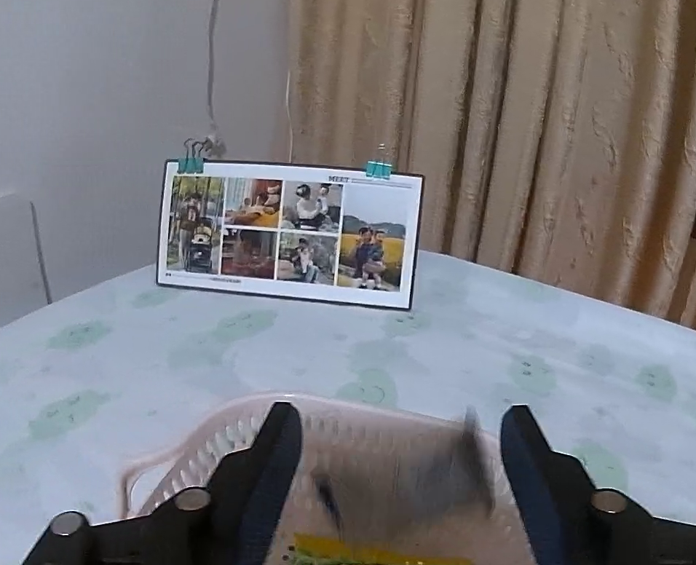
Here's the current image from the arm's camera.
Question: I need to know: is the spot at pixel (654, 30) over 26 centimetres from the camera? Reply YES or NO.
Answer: YES

